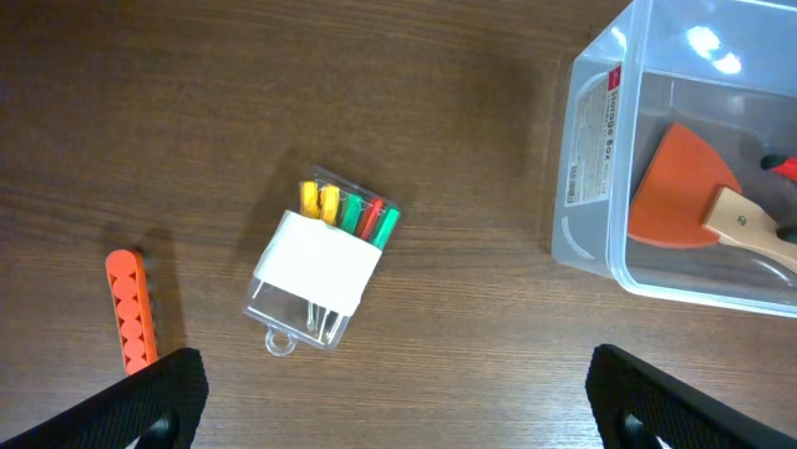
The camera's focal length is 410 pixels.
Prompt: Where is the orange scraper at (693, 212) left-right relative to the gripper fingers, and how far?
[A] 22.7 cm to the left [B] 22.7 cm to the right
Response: B

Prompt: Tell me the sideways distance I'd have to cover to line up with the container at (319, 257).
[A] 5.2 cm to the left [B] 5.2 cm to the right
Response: A

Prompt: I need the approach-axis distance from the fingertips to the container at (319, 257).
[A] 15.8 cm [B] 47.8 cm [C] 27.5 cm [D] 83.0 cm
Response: A

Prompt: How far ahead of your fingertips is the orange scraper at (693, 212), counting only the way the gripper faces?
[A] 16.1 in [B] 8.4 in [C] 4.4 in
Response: B

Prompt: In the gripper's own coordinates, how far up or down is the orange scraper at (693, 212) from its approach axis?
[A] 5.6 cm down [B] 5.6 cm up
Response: A

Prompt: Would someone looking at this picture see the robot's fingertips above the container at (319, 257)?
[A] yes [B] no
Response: B

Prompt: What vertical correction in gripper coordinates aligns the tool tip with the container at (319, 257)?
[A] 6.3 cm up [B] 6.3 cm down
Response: B

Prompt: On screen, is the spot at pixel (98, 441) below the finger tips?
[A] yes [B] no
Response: A

